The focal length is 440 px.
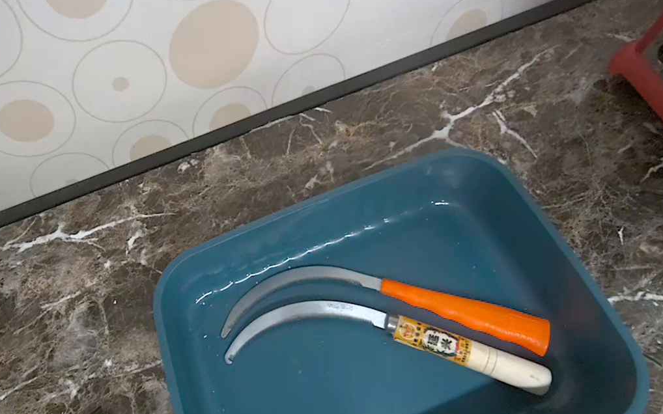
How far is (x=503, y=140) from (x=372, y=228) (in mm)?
187

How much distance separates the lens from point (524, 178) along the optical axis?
1.770 feet

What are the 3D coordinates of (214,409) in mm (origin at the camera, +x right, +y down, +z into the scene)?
(-111, 180, 392)

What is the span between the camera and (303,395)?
1.339 feet

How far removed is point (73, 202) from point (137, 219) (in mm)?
90

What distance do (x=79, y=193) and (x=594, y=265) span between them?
575mm

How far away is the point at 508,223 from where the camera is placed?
1.528 feet

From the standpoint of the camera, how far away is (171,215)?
1.596ft

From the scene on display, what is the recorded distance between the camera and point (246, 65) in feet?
1.716

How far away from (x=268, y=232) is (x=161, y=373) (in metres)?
0.171

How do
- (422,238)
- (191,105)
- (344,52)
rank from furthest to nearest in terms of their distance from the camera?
(344,52), (191,105), (422,238)

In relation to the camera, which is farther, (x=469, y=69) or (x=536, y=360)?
(x=469, y=69)

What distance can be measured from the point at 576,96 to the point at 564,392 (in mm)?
325

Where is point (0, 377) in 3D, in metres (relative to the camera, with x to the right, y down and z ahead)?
(-0.346, 0.169, 0.385)

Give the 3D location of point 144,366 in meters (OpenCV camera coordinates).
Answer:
(-0.190, 0.153, 0.407)

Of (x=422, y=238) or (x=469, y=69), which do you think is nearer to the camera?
(x=422, y=238)

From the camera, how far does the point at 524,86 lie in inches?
23.56

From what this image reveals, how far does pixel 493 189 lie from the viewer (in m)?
0.466

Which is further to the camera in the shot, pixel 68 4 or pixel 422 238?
pixel 422 238

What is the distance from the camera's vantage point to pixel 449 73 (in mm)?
603

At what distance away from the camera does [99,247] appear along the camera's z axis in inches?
18.10

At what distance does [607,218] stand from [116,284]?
0.515 m

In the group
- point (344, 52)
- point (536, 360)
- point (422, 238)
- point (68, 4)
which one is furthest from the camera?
point (344, 52)
